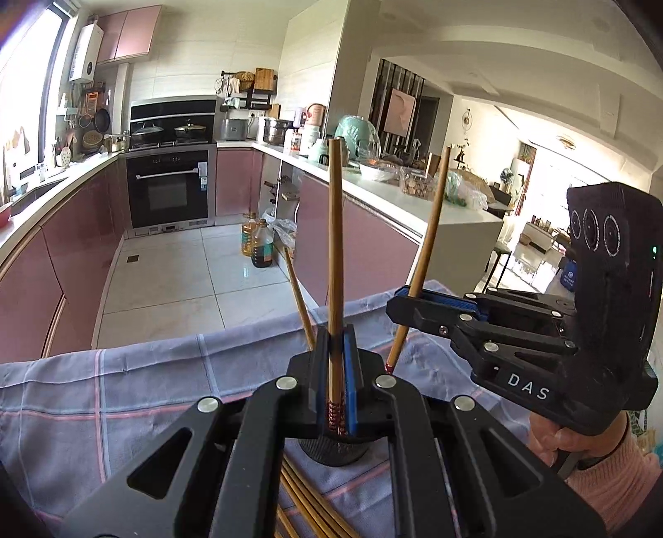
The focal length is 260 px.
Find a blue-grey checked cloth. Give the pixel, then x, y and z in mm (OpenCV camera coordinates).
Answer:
(145,393), at (-230, 155, 220)

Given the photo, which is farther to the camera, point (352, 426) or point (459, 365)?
point (459, 365)

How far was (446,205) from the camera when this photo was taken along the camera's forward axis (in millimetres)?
942

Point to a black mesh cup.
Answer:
[332,451]

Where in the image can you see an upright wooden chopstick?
[336,269]

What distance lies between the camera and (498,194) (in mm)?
2225

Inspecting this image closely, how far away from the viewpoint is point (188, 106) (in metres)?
1.780

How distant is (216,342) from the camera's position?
12.38 inches

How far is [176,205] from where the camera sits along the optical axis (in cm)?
191.1

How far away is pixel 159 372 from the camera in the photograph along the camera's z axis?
9.82 inches

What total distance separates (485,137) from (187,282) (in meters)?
5.619

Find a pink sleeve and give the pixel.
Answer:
[613,468]

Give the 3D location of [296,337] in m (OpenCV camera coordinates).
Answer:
(-0.054, 0.101, 0.353)

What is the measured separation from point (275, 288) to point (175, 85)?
2.278 m

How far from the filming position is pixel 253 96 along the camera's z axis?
214.3cm

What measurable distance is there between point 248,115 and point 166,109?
88.6 centimetres

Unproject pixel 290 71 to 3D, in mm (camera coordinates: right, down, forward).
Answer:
(-419, -1889, 1898)

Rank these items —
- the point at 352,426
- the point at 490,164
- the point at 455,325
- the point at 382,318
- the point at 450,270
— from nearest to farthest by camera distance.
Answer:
the point at 352,426
the point at 455,325
the point at 382,318
the point at 450,270
the point at 490,164

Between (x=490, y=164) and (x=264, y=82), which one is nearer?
(x=264, y=82)

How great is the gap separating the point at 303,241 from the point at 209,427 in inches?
54.26

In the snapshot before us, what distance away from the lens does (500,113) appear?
386.7 cm
